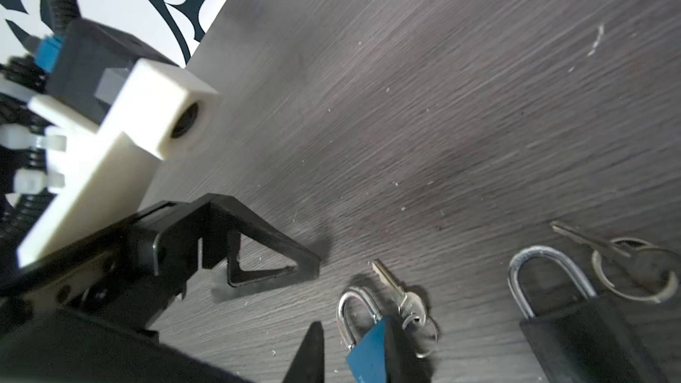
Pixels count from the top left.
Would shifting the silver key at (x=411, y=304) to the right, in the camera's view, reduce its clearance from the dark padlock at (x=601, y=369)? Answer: Yes.
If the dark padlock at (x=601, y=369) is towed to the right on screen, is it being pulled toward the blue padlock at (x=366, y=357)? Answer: No.
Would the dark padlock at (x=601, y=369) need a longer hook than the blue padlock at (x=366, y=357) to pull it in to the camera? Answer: No.
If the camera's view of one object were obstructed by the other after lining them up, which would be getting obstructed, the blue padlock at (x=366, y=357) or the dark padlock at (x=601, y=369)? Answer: The blue padlock.
